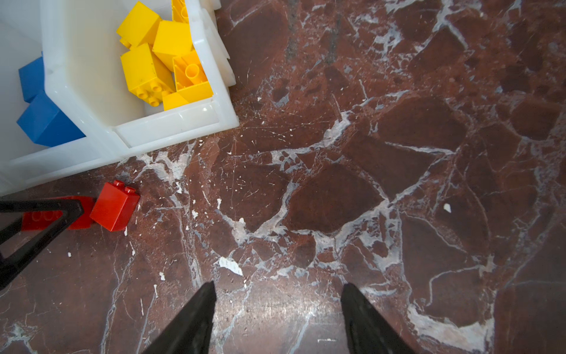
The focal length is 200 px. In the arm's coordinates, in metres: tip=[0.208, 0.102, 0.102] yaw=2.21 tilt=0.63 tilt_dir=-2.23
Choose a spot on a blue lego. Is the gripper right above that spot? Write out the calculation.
Blue lego: at (46, 124)
Spot straight below the gripper: (293, 249)
Error right in the image ≈ -0.220 m
Error up in the image ≈ 0.108 m
Image right, in the arm's axes = (cos(yaw), sin(yaw)) = (cos(2.21), sin(2.21)) = (-0.597, 0.803)
Image up, in the arm's axes = (-sin(yaw), cos(yaw)) = (-0.803, -0.597)
Move = error right · image right + error up · image up = -0.220 · (-0.597, 0.803) + 0.108 · (-0.803, -0.597) = (0.045, -0.241) m
Goal = tip + move = (0.208, 0.102) + (0.045, -0.241) = (0.253, -0.139) m
Distance to move = √(0.045² + (-0.241)²) = 0.245 m
Lined up (within 0.02 m)? 0.245 ≥ 0.02, so no
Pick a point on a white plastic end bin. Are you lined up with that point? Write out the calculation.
White plastic end bin: at (126, 128)
Spot straight below the gripper: (293, 249)
Error right in the image ≈ -0.139 m
Error up in the image ≈ 0.102 m
Image right, in the arm's axes = (cos(yaw), sin(yaw)) = (cos(2.21), sin(2.21)) = (-0.597, 0.803)
Image up, in the arm's axes = (-sin(yaw), cos(yaw)) = (-0.803, -0.597)
Move = error right · image right + error up · image up = -0.139 · (-0.597, 0.803) + 0.102 · (-0.803, -0.597) = (0.001, -0.173) m
Goal = tip + move = (0.208, 0.102) + (0.001, -0.173) = (0.209, -0.071) m
Distance to move = √(0.001² + (-0.173)²) = 0.173 m
Lined up (within 0.02 m)? 0.173 ≥ 0.02, so no
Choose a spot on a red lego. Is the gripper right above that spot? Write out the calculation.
Red lego: at (116, 202)
Spot straight below the gripper: (293, 249)
Error right in the image ≈ -0.178 m
Error up in the image ≈ 0.042 m
Image right, in the arm's axes = (cos(yaw), sin(yaw)) = (cos(2.21), sin(2.21)) = (-0.597, 0.803)
Image up, in the arm's axes = (-sin(yaw), cos(yaw)) = (-0.803, -0.597)
Move = error right · image right + error up · image up = -0.178 · (-0.597, 0.803) + 0.042 · (-0.803, -0.597) = (0.073, -0.168) m
Goal = tip + move = (0.208, 0.102) + (0.073, -0.168) = (0.281, -0.066) m
Distance to move = √(0.073² + (-0.168)²) = 0.183 m
Lined up (within 0.02 m)? 0.183 ≥ 0.02, so no
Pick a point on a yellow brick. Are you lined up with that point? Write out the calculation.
Yellow brick: at (136, 31)
Spot straight below the gripper: (293, 249)
Error right in the image ≈ -0.148 m
Error up in the image ≈ 0.200 m
Image right, in the arm's axes = (cos(yaw), sin(yaw)) = (cos(2.21), sin(2.21)) = (-0.597, 0.803)
Image up, in the arm's axes = (-sin(yaw), cos(yaw)) = (-0.803, -0.597)
Move = error right · image right + error up · image up = -0.148 · (-0.597, 0.803) + 0.200 · (-0.803, -0.597) = (-0.072, -0.238) m
Goal = tip + move = (0.208, 0.102) + (-0.072, -0.238) = (0.136, -0.136) m
Distance to move = √((-0.072)² + (-0.238)²) = 0.249 m
Lined up (within 0.02 m)? 0.249 ≥ 0.02, so no
